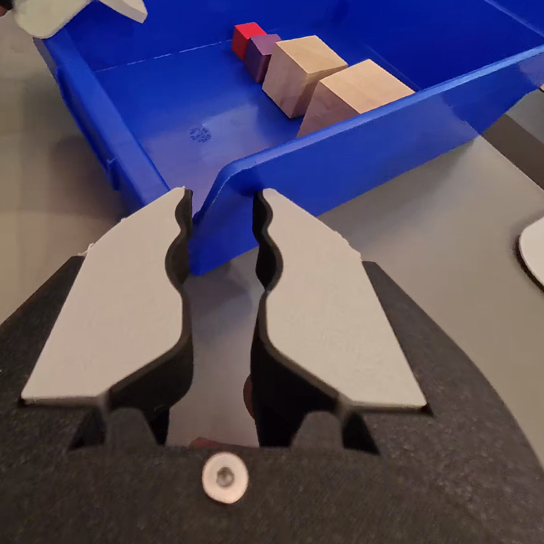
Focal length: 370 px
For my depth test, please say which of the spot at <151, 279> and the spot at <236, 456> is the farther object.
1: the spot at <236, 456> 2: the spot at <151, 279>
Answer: 2
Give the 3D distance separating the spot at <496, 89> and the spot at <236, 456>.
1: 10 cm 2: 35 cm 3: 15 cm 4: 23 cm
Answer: 4
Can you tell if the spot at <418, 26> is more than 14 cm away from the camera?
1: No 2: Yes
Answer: 2
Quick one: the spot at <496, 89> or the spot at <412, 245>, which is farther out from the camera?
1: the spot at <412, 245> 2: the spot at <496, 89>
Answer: 1
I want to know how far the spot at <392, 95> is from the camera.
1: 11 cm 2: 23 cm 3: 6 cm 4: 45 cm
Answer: 2
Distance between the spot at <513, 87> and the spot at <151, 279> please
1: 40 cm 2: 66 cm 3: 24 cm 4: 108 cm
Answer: 3
